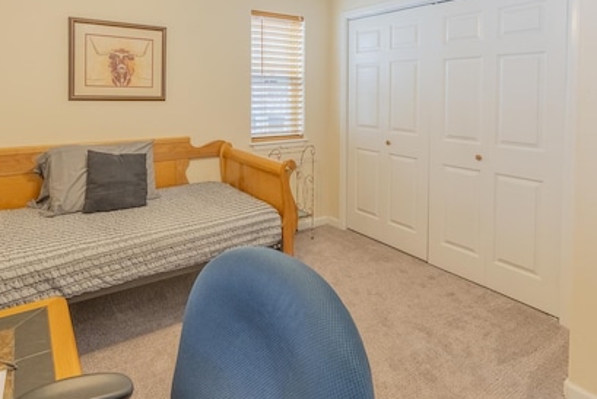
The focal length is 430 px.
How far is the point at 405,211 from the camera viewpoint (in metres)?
3.57

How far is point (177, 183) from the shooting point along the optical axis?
10.9 feet

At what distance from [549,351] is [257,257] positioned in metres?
2.11

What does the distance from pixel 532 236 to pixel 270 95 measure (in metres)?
2.25

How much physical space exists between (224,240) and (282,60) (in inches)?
77.1

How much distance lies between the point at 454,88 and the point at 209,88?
185 cm

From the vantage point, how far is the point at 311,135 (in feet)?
13.3

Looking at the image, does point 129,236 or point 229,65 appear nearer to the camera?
point 129,236

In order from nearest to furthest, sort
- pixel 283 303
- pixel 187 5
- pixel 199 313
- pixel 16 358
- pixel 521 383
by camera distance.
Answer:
pixel 283 303 < pixel 199 313 < pixel 16 358 < pixel 521 383 < pixel 187 5

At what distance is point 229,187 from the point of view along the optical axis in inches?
127

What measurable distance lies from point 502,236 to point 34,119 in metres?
3.13

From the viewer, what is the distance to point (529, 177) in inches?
106

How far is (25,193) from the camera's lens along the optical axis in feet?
9.00

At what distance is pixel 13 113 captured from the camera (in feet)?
8.67

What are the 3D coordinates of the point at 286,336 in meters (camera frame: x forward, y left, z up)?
(0.70, 0.02, -0.21)

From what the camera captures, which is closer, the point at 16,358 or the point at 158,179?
the point at 16,358

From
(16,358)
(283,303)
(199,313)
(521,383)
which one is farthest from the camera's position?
(521,383)

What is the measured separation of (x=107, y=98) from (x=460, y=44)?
2475 mm

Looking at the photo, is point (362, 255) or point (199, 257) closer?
point (199, 257)

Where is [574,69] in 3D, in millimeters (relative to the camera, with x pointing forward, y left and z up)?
(2366, -1497, 715)

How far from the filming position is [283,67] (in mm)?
3784

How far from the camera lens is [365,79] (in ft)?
12.2

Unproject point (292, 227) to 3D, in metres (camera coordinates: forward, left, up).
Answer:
(2.77, 0.04, -0.16)
